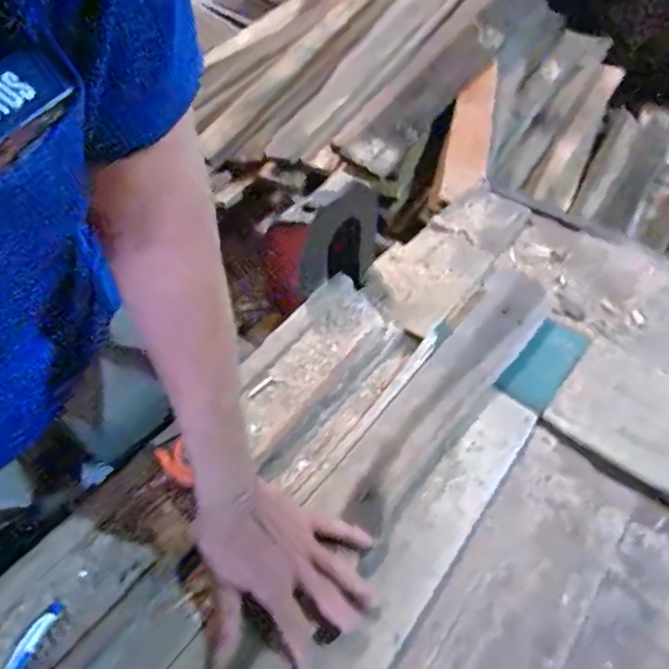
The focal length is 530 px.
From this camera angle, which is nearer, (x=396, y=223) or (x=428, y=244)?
(x=428, y=244)

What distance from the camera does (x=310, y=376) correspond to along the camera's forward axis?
23.97 inches

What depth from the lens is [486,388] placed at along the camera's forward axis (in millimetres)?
637

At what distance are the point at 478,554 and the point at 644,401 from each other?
29.4 centimetres

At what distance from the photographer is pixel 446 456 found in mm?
591

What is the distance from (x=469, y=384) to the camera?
641 mm

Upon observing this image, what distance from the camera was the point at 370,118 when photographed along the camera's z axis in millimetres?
1180

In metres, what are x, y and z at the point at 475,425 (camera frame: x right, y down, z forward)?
(0.164, 0.106, 0.613)

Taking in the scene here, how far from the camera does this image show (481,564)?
55.1cm

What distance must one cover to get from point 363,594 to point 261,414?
0.20 m

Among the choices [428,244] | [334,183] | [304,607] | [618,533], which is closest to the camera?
[304,607]

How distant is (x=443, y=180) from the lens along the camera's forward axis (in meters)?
1.13

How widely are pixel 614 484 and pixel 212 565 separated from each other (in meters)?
0.44

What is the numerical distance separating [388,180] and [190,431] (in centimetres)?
80.9

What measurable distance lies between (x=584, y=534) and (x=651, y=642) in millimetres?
106

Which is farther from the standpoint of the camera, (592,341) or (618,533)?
(592,341)

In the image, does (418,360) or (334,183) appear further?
(334,183)

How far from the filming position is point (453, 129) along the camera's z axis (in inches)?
47.57

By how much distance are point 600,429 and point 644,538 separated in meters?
0.13

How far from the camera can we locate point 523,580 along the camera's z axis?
54.1cm

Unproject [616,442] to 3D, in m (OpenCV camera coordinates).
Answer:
(0.332, 0.127, 0.618)

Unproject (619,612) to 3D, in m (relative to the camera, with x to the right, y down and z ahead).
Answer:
(0.280, 0.273, 0.517)

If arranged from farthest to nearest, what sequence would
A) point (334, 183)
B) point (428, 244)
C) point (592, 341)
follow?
1. point (334, 183)
2. point (428, 244)
3. point (592, 341)
